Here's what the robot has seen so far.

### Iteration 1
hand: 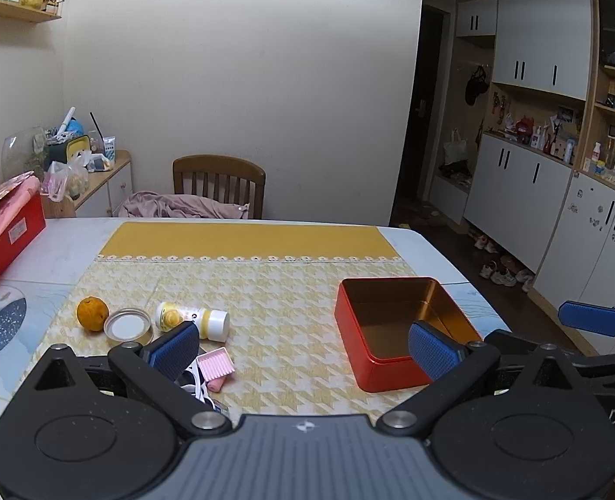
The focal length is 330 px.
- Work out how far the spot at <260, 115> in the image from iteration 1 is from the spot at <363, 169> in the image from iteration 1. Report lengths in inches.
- approximately 21.9 inches

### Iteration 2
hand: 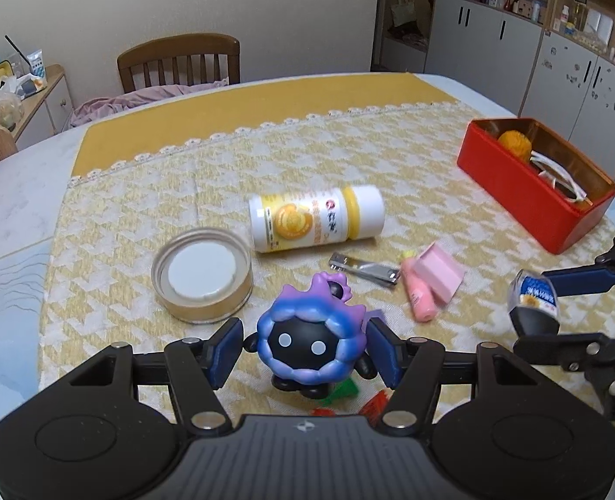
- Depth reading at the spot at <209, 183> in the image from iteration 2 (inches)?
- approximately 13.3 inches
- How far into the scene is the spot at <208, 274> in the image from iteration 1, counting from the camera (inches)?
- approximately 23.9 inches
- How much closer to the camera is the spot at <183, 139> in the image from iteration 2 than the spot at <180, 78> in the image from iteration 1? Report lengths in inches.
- 30.3 inches
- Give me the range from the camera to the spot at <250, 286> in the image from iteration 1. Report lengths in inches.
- approximately 23.3 inches
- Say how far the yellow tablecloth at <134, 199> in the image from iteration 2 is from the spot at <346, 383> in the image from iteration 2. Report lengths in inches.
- approximately 11.1 inches
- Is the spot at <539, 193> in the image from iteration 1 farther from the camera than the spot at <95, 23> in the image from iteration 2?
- yes
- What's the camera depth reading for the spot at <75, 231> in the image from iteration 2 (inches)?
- approximately 11.2 inches
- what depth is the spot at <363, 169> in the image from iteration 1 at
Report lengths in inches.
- approximately 60.7 inches
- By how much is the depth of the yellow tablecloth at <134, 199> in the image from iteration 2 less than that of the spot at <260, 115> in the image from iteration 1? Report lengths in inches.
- 39.7 inches
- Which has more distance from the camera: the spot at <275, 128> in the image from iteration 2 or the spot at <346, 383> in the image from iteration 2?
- the spot at <275, 128> in the image from iteration 2
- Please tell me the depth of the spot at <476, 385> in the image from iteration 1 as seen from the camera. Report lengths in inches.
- approximately 2.9 inches
